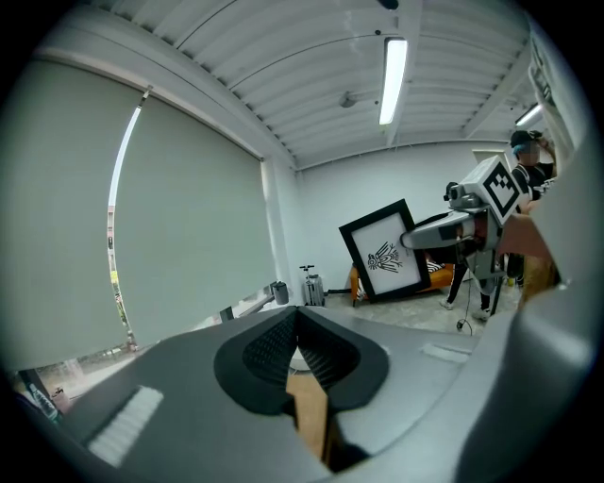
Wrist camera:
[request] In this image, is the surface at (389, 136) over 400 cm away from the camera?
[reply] no
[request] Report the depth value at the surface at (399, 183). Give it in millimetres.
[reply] The camera is 2293 mm from the surface at (399, 183).
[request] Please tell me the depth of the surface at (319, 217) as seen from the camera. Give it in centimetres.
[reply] The camera is 284.2 cm from the surface at (319, 217).
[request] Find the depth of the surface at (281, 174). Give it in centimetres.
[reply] It's about 225.5 cm away.
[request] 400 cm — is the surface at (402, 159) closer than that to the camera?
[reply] yes
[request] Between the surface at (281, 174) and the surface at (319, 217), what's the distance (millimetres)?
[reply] Around 1123 mm.
